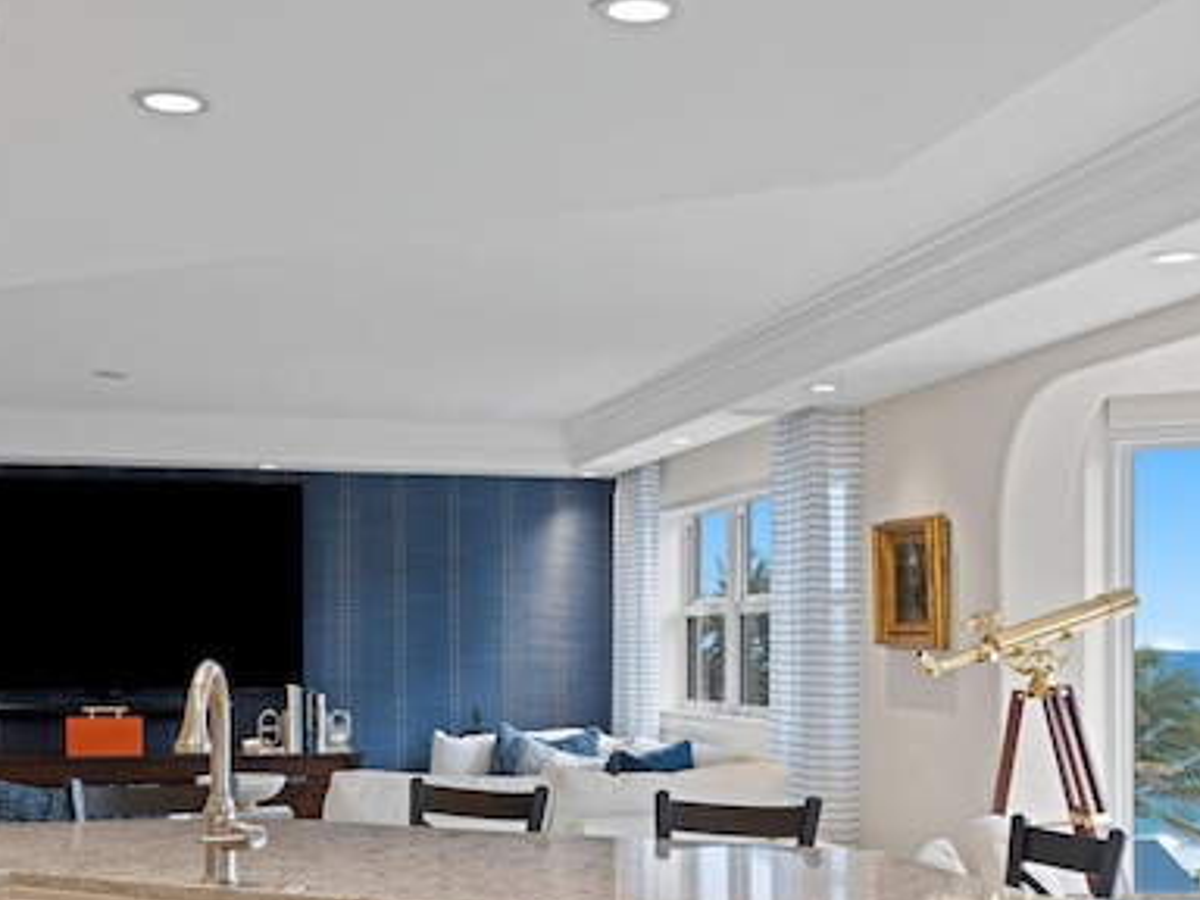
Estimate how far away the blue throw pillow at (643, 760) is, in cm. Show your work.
Endpoints: (603, 767), (693, 754)
Physical size ≈ 41.6 cm
Apparent size = √((693 − 603)² + (767 − 754)²) = 91 px
Focal length ≈ 1750 px
Depth = focal length × physical size ÷ apparent size = 1750 × 41.6 ÷ 91 = 800.0 cm
